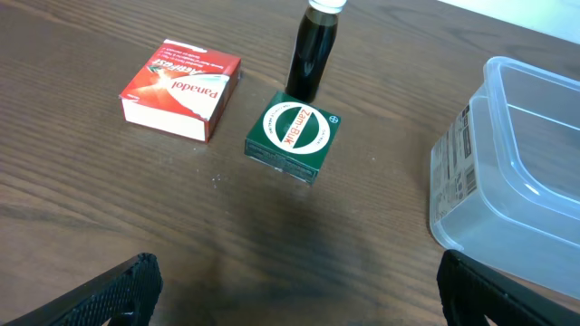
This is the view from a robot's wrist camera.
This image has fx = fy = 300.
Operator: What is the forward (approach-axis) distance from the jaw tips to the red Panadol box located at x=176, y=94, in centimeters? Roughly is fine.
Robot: 16 centimeters.
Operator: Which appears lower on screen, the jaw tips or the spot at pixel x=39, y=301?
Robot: The spot at pixel x=39, y=301.
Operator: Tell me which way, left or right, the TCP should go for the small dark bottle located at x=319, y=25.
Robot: Right.
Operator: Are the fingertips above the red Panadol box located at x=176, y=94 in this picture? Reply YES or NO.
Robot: NO.
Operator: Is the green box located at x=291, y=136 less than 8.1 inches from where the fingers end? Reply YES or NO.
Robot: YES.
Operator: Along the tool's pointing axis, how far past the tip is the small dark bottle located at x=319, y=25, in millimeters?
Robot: 187 millimeters.
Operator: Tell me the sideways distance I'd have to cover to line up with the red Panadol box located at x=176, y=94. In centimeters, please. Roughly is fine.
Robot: 9 centimeters to the left.
